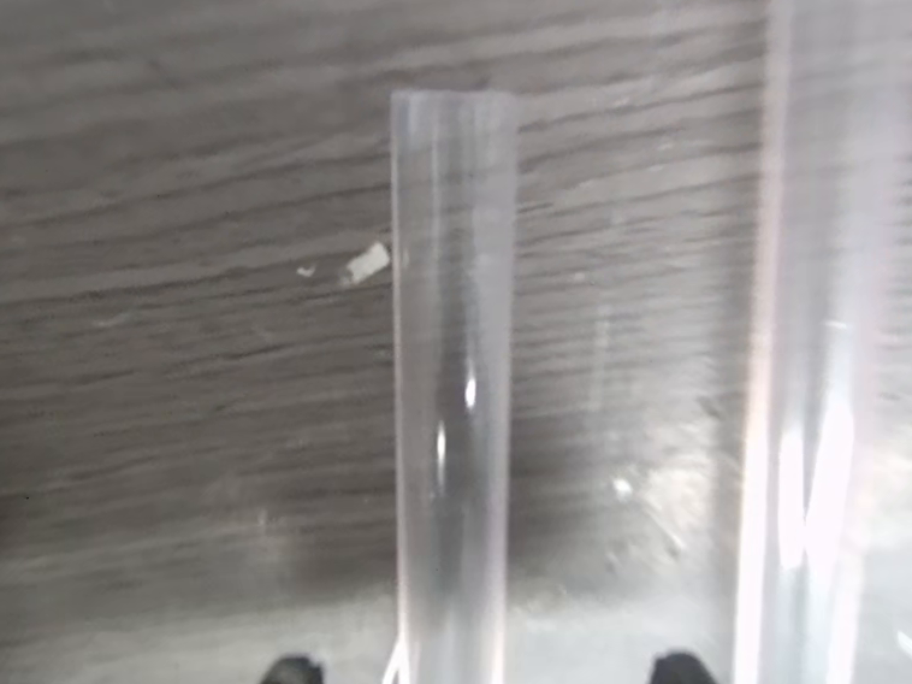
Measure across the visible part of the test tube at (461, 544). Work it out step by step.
Real span ≈ 1.5 cm
Endpoints: (398, 544), (505, 544)
Span in the image = 505 - 398 = 107 px
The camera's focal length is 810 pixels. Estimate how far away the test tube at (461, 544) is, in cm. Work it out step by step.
Depth = focal length × real span / span in the image = 810 × 1.5 / 107 = 11.4 cm
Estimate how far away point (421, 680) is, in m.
0.120
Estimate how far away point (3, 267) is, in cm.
10.7
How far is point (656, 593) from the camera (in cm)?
11.9
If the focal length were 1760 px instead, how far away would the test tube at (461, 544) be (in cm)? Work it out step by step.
Depth = focal length × real span / span in the image = 1760 × 1.5 / 107 = 24.7 cm
